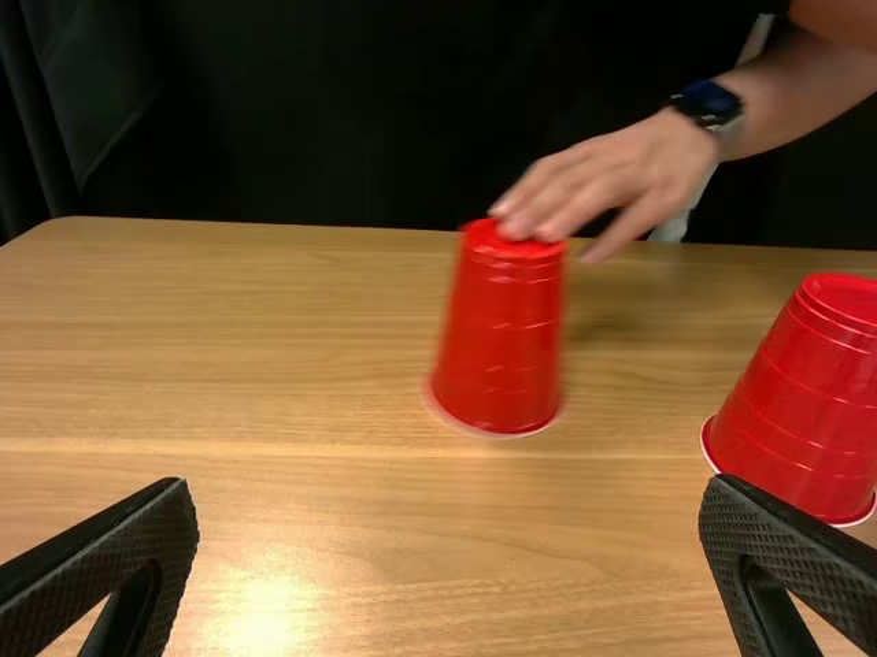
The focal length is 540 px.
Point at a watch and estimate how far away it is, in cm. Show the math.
Location: (714, 108)
Edge pixels: (688, 85), (739, 136)
Size in pixels = √((739 - 688)² + (136 - 85)²) = 72 px
True size ≈ 5.1 cm
Distance = focal length · true size / size in pixels = 540 · 5.1 / 72 = 38.2 cm
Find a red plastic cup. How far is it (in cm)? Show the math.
Location: (495, 382)
Edge pixels: (486, 433), (528, 242)
Size in pixels = √((528 - 486)² + (433 - 242)²) = 196 px
True size ≈ 12.0 cm
Distance = focal length · true size / size in pixels = 540 · 12.0 / 196 = 33.1 cm
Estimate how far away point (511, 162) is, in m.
0.66
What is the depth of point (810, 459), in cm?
27.8
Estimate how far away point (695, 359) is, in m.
0.42
